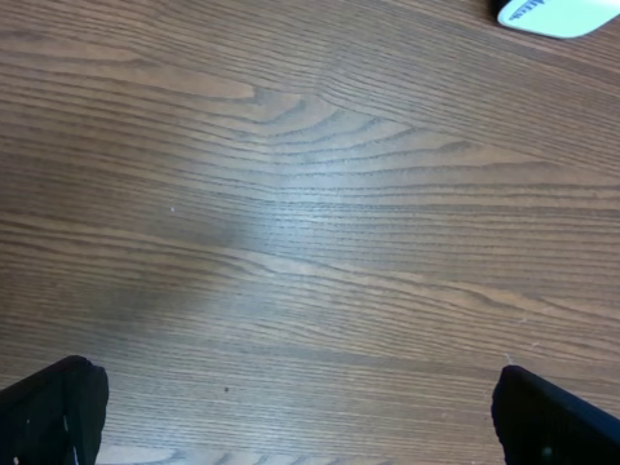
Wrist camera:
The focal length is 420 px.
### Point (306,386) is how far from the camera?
About 34.1 cm

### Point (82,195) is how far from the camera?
About 28.8 cm

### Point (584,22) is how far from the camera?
About 33.9 cm

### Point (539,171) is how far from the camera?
About 37.8 cm

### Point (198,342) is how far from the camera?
About 31.6 cm

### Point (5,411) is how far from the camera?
About 6.5 cm

